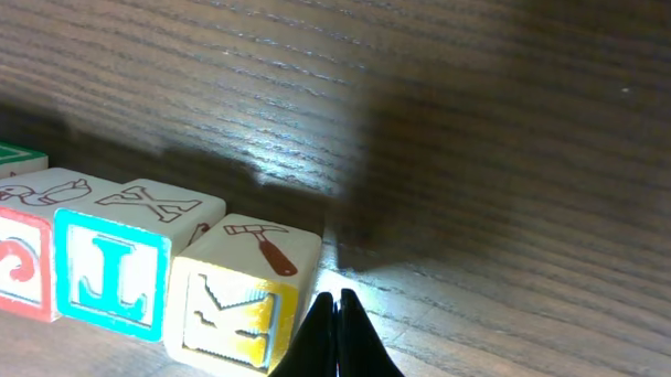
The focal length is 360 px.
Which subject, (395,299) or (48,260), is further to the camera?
(395,299)

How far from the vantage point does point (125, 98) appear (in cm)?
10.2

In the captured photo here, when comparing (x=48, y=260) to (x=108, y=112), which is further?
(x=108, y=112)

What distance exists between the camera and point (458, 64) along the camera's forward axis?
8.8 centimetres

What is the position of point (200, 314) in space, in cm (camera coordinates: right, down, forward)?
(-3.0, 2.8, 8.0)

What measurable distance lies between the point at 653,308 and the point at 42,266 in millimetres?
157

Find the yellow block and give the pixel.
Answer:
(241, 297)

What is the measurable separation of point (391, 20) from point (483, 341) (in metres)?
0.094

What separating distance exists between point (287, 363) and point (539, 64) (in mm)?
87

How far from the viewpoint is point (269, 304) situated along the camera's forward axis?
0.255 feet

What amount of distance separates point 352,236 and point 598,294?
70 mm

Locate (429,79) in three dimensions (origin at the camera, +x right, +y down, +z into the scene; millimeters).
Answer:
(24, -27, 90)

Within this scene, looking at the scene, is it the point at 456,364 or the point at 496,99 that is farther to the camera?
the point at 456,364

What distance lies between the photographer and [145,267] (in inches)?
3.13

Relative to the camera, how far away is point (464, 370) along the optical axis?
4.34 inches

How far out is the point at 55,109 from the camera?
105mm

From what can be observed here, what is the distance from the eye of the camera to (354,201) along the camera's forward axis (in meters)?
0.101

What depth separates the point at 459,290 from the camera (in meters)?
0.104
